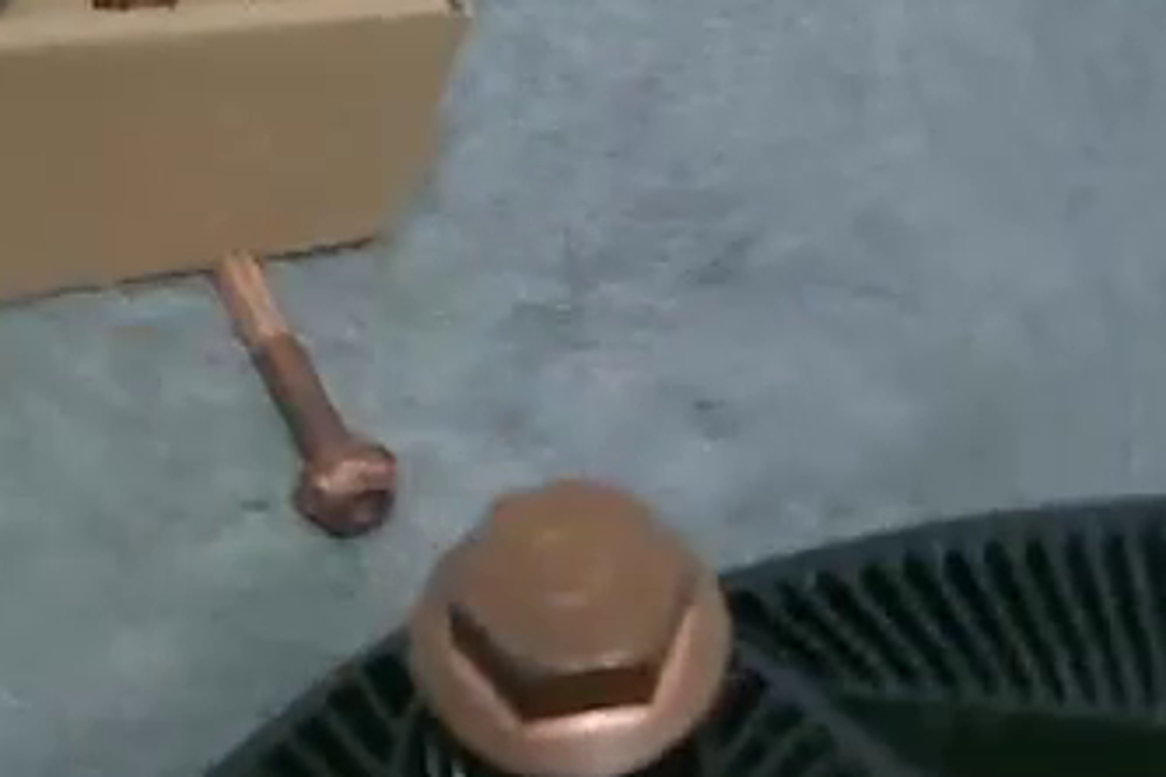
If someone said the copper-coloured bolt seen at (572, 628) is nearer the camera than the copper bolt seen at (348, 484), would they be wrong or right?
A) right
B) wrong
A

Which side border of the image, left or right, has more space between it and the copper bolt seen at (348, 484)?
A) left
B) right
B

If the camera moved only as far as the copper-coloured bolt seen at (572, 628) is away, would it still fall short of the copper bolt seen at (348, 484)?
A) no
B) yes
B

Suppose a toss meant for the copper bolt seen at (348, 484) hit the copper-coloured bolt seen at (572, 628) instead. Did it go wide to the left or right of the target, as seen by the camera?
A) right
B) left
A

